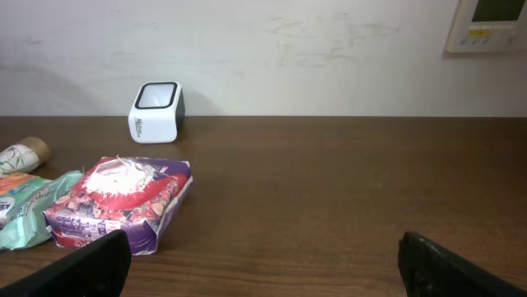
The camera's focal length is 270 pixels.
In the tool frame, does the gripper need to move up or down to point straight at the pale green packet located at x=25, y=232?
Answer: down
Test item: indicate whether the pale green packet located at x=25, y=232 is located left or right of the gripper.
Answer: left
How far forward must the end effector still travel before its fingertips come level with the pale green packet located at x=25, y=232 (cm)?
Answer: 14.6 centimeters
